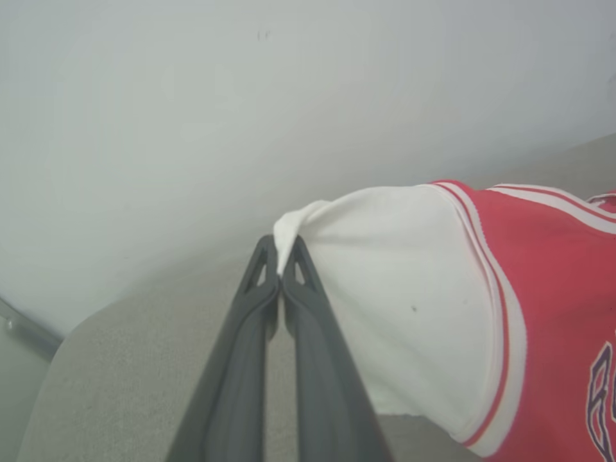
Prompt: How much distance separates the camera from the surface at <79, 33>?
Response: 15.3 in

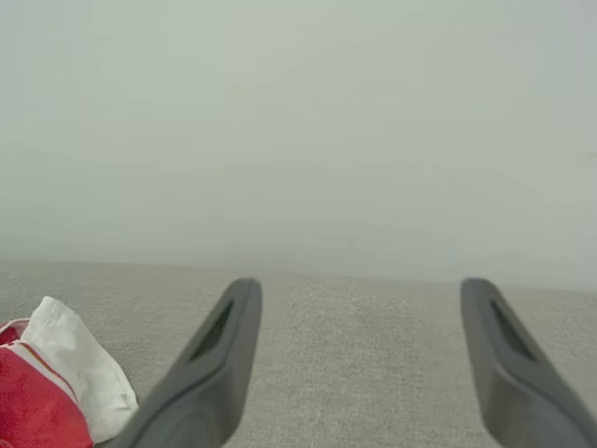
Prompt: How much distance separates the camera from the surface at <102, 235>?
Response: 29.1 in

